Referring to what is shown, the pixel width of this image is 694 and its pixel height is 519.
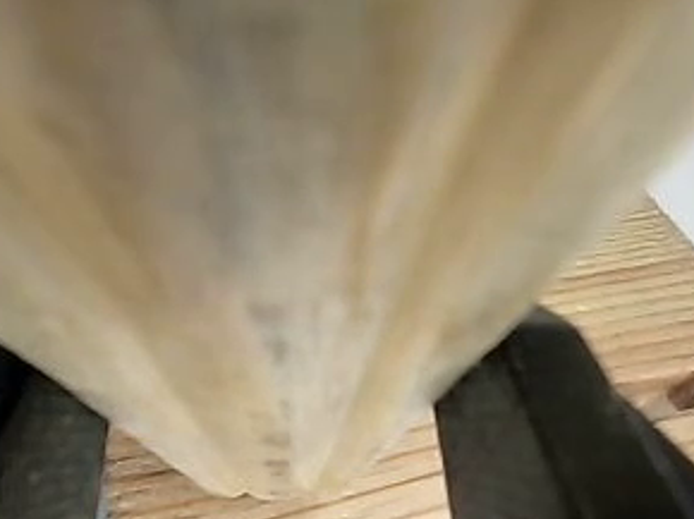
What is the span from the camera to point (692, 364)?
201 mm

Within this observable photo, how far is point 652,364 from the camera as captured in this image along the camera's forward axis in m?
0.201

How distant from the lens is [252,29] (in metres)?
0.041

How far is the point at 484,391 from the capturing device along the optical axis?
7.5 centimetres

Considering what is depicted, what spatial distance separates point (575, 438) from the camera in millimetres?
66

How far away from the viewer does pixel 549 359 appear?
0.235ft

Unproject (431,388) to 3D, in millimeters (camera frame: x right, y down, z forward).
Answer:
(9, 14, 82)

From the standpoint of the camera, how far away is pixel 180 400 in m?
0.074

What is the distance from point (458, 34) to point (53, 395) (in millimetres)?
51

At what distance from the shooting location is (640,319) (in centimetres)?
21.0

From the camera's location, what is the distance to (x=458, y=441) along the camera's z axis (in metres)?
0.081

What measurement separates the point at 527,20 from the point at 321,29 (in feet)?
0.042

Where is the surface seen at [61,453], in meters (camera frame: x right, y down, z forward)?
(-0.029, 0.020, 0.073)

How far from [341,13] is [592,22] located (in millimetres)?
16

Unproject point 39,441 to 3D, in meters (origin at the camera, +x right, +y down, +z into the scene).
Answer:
(-0.029, 0.017, 0.067)
